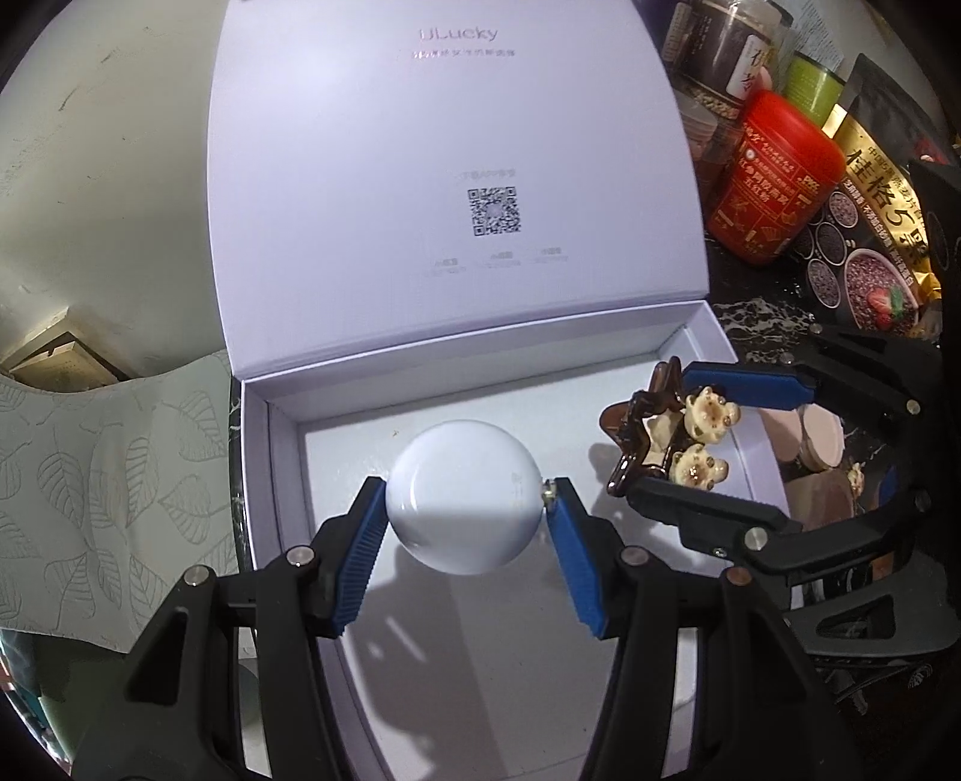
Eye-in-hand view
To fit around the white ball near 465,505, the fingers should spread 0.047 m.
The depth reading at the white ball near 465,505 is 0.102 m.
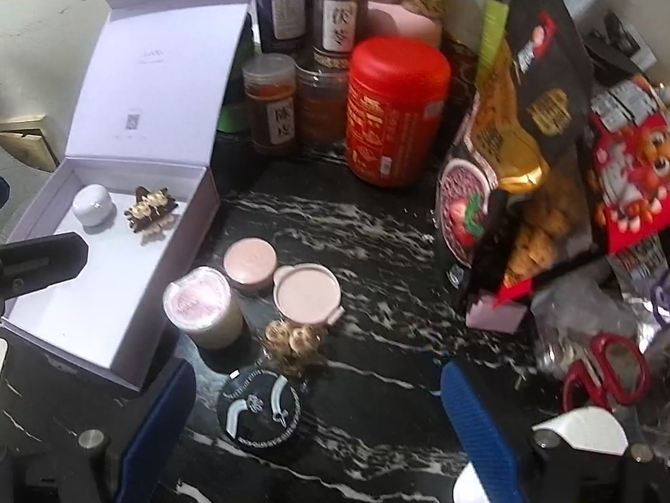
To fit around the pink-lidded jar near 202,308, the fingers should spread 0.050 m.
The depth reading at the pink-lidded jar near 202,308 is 0.277 m.
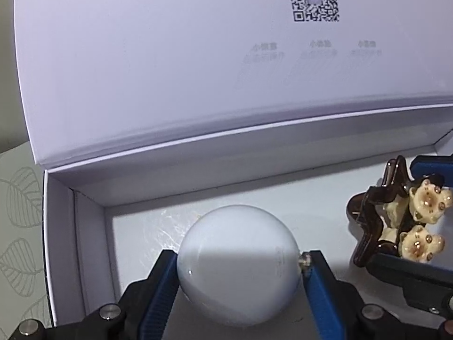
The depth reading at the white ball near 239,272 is 0.102 m.
